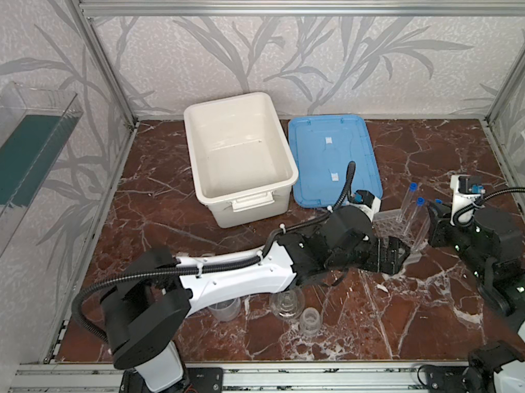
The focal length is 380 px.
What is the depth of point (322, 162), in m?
1.120
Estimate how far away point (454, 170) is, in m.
1.113
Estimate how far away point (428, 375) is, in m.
0.764
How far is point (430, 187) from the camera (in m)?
1.068
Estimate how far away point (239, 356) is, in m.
0.795
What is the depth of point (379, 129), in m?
1.213
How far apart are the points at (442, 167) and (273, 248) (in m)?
0.716
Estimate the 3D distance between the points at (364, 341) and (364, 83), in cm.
72.8
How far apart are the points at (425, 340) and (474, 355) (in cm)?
14.4
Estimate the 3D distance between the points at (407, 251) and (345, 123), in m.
0.567
